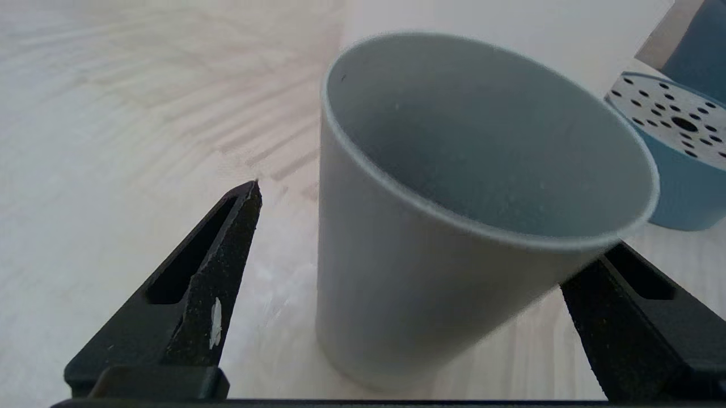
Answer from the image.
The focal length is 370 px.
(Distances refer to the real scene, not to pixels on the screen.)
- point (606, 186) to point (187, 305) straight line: 4.2 in.
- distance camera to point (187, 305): 3.0 in.
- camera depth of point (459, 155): 5.5 in.
